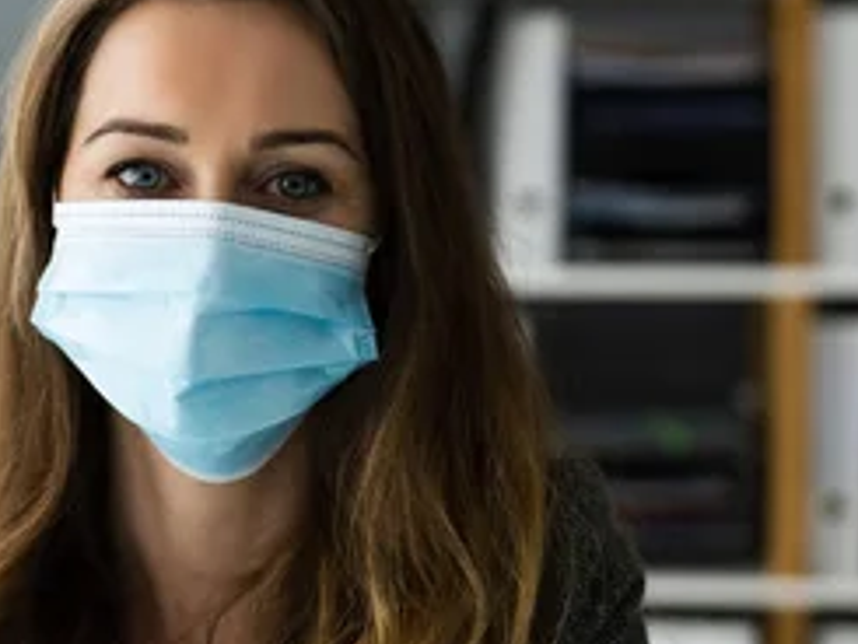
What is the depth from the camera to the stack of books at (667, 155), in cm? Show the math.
Edge pixels: (667, 53), (667, 259)
Real size across the view: about 24.3 cm
Size in the image = 259 - 53 = 206 px
Focal length: about 2120 px
Depth = focal length * real size / size in the image = 2120 * 24.3 / 206 = 250.1 cm
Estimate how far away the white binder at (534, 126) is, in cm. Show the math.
Edge pixels: (530, 8), (523, 277)
Real size across the view: about 31.8 cm
Size in the image = sqrt((530 - 523)^2 + (277 - 8)^2) = 269 px
Depth = focal length * real size / size in the image = 2120 * 31.8 / 269 = 250.6 cm
